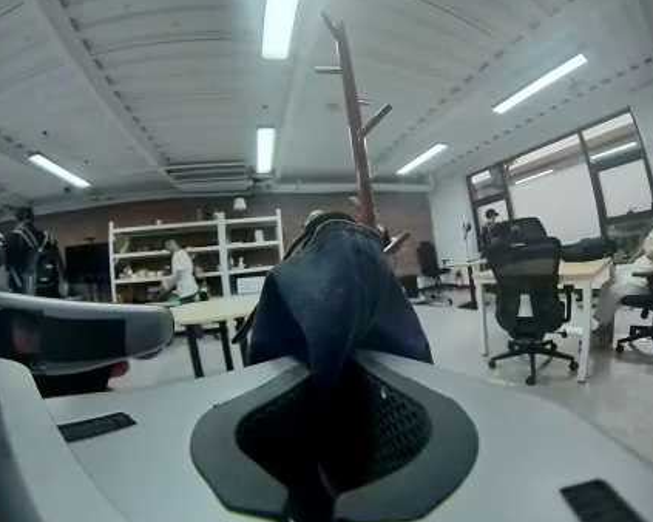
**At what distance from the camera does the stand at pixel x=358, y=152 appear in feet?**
I'd say 1.5 feet.

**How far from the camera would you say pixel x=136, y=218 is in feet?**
Maybe 11.9 feet.

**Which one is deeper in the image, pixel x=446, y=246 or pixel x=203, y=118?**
Probably pixel x=446, y=246.

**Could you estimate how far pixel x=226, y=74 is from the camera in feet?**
It's about 5.6 feet away.

